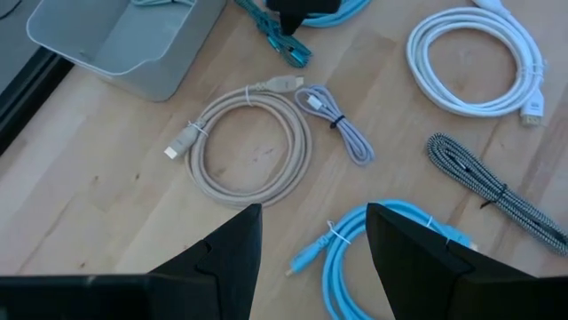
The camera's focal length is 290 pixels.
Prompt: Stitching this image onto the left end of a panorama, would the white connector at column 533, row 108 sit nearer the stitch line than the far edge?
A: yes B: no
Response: A: yes

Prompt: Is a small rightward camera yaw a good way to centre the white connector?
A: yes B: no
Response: A: yes

